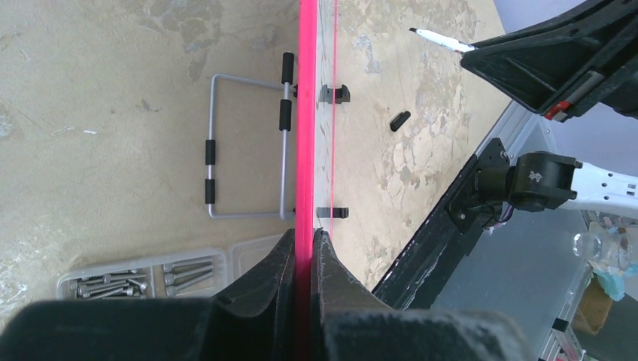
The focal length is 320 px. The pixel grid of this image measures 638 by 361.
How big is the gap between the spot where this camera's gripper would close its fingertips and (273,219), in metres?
0.244

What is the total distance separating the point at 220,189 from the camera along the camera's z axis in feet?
1.155

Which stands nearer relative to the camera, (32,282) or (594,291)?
(32,282)

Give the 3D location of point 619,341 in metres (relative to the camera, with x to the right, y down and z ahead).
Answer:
(1.081, 0.580, 1.174)

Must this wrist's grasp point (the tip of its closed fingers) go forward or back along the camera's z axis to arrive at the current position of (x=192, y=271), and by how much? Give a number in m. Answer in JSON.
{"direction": "forward", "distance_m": 0.184}

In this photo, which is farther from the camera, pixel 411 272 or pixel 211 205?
pixel 411 272

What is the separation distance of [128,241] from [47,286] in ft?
0.224

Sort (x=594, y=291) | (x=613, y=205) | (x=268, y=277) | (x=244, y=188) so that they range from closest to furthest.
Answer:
(x=268, y=277) → (x=244, y=188) → (x=613, y=205) → (x=594, y=291)

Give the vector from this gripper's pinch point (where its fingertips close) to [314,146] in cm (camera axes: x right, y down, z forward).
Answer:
(0.5, -3.7, -4.0)

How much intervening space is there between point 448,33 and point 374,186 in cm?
30.9

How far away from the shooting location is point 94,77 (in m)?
0.289

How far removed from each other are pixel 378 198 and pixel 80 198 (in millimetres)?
354

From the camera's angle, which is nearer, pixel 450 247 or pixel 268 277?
pixel 268 277

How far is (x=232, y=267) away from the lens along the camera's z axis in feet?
1.168

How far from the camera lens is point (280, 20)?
38.5 cm

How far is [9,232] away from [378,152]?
16.01 inches

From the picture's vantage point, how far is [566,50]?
9.69 inches

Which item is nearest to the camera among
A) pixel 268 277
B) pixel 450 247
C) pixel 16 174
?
pixel 268 277

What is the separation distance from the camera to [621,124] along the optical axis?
0.660m

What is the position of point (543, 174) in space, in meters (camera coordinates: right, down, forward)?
(0.325, -0.014, 0.474)

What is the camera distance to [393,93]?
48.8 cm

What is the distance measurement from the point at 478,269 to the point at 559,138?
0.399 meters

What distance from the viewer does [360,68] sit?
0.453 m

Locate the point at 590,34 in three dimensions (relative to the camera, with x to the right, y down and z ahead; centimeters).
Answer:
(19.3, -10.7, 23.2)

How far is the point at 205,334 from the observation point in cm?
3.5

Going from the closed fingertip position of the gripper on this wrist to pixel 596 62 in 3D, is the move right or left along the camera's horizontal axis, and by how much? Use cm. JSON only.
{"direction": "right", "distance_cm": 20.9}

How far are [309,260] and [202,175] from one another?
26.8 cm
